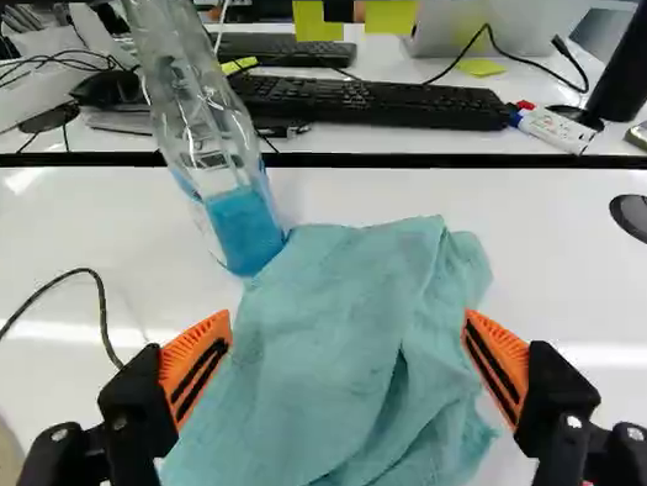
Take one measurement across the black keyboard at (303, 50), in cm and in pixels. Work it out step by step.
Physical span: about 28.3 cm
Edges: (221, 47), (355, 52)
Apparent span = sqrt((355 - 221)^2 + (52 - 47)^2) = 134 px
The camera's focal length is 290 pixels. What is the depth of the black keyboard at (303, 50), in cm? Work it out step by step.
Depth = focal length * physical span / apparent span = 290 * 28.3 / 134 = 61.2 cm
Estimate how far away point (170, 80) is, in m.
0.17
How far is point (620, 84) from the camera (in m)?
0.43
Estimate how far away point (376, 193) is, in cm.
35.7
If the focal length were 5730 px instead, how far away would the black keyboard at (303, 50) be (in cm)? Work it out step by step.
Depth = focal length * physical span / apparent span = 5730 * 28.3 / 134 = 1210.1 cm
